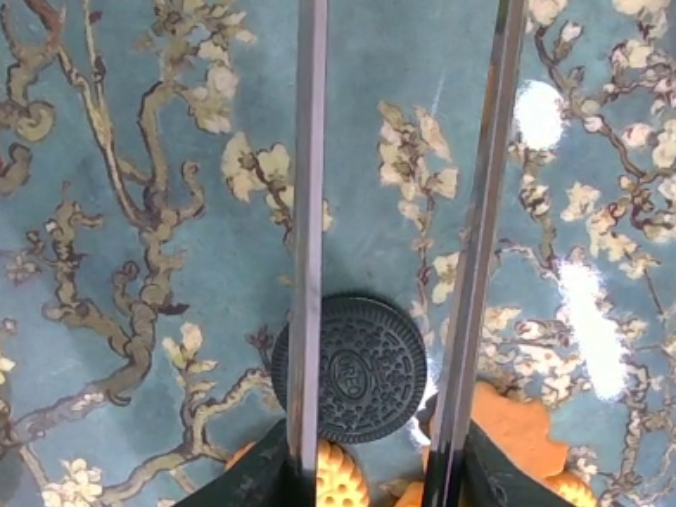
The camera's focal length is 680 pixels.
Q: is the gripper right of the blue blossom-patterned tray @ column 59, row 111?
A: yes
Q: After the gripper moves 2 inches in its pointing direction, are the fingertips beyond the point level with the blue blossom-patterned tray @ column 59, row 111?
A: no
